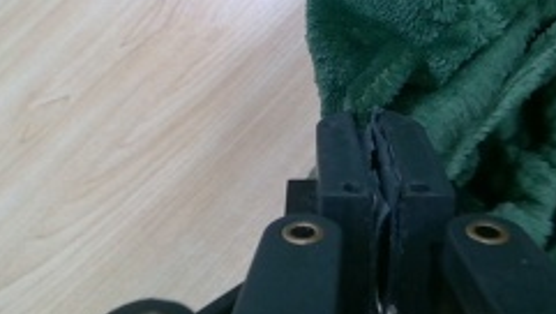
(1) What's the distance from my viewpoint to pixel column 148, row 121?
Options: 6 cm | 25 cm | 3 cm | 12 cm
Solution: 25 cm
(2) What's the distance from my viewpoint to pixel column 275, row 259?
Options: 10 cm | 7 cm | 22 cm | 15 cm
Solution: 7 cm
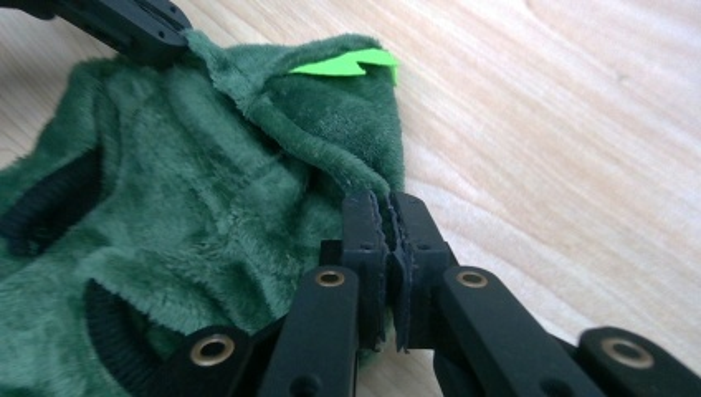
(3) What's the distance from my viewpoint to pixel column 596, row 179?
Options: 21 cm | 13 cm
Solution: 13 cm
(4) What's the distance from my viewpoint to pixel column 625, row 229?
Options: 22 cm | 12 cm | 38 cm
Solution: 12 cm
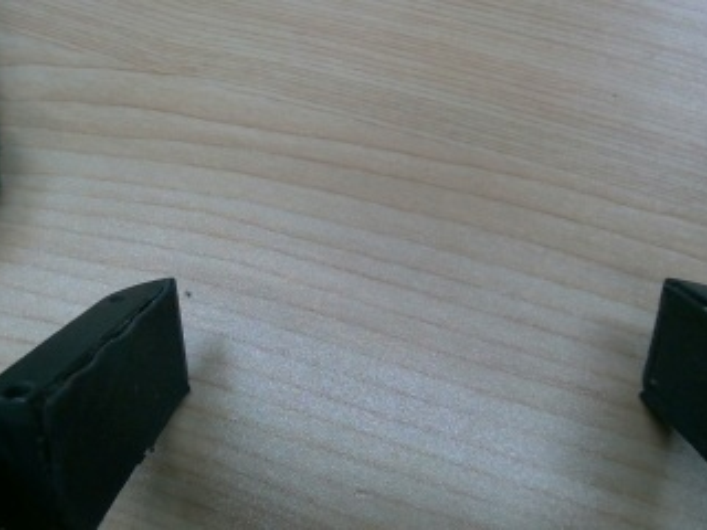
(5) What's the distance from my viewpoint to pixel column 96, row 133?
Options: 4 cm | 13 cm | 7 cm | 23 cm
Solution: 13 cm
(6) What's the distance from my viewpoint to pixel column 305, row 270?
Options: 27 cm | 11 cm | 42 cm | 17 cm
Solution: 11 cm
